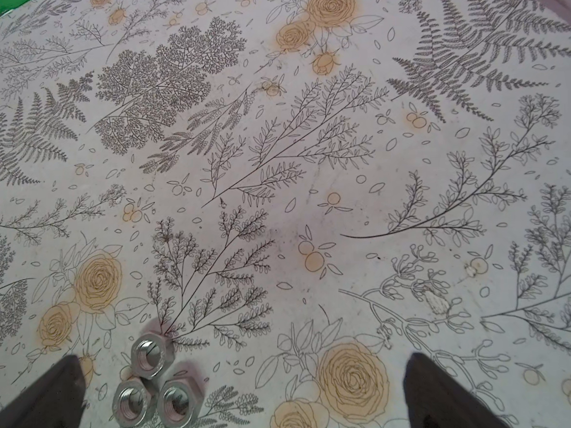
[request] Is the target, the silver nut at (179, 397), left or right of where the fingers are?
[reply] left
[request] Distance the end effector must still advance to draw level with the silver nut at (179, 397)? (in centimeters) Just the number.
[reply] 6.5
